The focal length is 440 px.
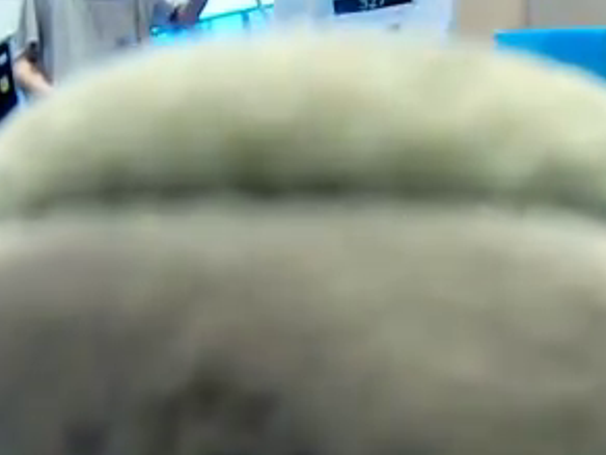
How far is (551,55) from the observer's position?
1.349 feet

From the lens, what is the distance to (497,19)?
1.694 metres

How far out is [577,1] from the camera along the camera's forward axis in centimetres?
160.1

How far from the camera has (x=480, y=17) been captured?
1.677m

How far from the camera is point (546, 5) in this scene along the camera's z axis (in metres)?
1.665
